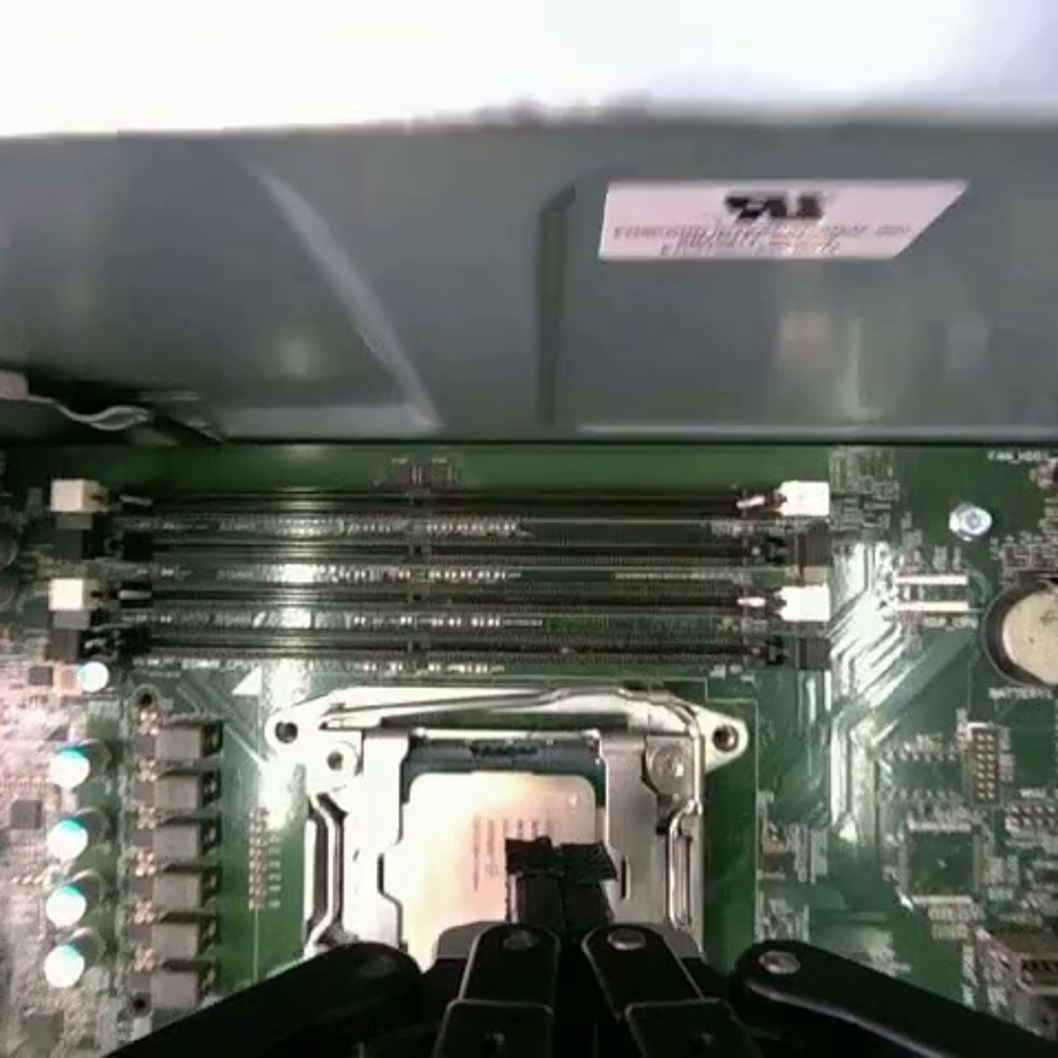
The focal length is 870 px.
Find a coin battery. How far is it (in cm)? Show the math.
Pixel: (1043, 635)
Opposite edges: (1046, 587), (1046, 686)
Apparent size = 686 − 587 = 99 px
True size ≈ 2.0 cm
Depth = focal length × true size / apparent size = 870 × 2.0 / 99 = 17.6 cm
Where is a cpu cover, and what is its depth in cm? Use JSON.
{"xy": [347, 829], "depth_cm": 18.3}
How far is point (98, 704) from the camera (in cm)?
19.2
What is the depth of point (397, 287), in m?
0.100
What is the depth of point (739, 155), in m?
0.068
